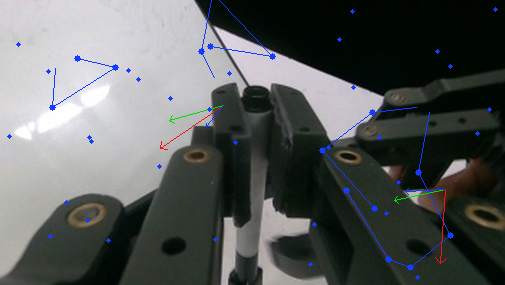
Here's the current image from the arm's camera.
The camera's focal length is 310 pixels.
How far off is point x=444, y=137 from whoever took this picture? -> 11.7 centimeters
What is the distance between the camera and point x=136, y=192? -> 19.0 centimeters
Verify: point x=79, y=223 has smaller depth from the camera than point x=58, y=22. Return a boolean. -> true
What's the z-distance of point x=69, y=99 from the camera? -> 17.3 centimeters
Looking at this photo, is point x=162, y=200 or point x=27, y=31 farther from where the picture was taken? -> point x=27, y=31
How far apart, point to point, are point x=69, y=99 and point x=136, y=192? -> 6.8 centimeters
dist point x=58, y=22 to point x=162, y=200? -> 17.3 centimeters
